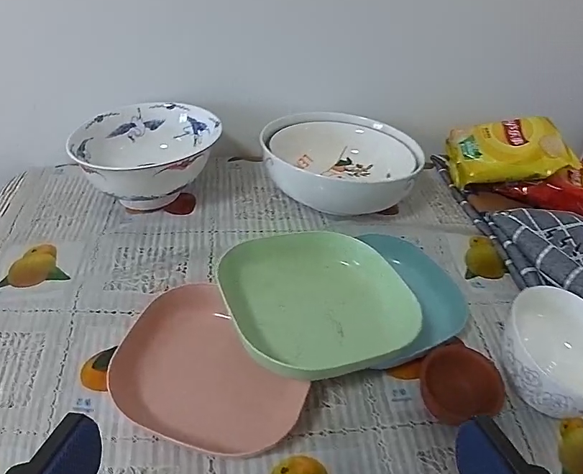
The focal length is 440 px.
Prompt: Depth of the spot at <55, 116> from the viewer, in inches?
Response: Approx. 21.3 inches

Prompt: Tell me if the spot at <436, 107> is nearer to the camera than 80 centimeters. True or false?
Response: True

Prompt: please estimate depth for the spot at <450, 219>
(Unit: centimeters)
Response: Approx. 53.2 centimeters

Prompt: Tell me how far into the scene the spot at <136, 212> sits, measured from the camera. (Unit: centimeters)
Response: Approx. 49.2 centimeters

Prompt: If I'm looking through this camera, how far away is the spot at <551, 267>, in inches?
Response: Approx. 15.5 inches

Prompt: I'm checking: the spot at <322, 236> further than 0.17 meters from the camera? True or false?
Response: True

